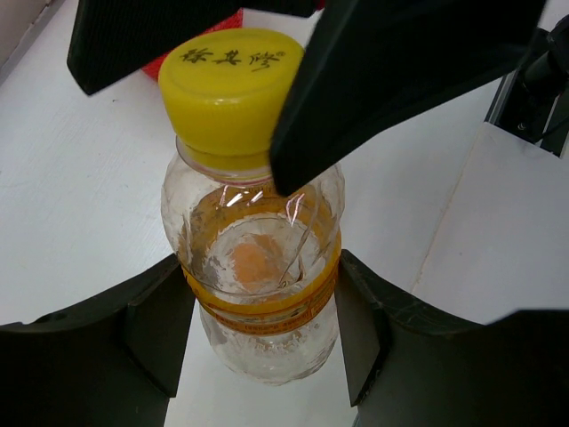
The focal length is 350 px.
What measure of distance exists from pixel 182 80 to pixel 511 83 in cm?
65.8

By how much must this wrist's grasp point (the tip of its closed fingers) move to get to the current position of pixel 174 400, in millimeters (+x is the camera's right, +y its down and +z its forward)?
(-132, 228, 312)

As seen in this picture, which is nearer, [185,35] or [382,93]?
[382,93]

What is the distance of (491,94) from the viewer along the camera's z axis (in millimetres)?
559

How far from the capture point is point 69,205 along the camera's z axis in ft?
1.661

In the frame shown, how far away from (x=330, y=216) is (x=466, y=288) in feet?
1.584

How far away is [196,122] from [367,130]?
0.036 m

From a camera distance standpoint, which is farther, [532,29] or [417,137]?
[417,137]

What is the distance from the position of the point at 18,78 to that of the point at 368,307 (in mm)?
666

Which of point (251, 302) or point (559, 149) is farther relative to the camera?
point (559, 149)

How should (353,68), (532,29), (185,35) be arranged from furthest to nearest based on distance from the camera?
(185,35) → (532,29) → (353,68)

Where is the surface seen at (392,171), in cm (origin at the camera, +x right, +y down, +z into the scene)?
(17.4, -6.9, 53.0)

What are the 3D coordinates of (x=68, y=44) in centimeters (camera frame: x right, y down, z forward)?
(-33.4, -27.6, 55.2)

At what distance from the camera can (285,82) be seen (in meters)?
0.071

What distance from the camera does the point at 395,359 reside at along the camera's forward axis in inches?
2.65

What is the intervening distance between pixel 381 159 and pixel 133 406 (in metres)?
0.504

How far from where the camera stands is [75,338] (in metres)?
0.063

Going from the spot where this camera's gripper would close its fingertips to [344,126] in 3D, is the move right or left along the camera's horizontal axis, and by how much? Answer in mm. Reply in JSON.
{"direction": "right", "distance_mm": 19}

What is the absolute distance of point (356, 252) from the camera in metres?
0.505

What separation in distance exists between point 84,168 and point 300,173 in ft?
1.754

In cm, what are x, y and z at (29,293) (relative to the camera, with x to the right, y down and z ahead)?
(-34.6, 10.6, 48.2)

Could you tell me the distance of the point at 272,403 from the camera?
1.524 feet

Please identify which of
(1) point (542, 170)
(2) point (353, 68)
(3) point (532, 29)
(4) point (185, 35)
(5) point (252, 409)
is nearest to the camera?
(2) point (353, 68)

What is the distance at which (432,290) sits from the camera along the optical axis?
497mm

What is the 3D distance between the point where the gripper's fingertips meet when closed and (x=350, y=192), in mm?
393

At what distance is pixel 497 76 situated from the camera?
8.9cm

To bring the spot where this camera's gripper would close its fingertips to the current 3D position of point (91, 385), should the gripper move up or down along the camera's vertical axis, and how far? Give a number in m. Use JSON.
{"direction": "down", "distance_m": 0.017}
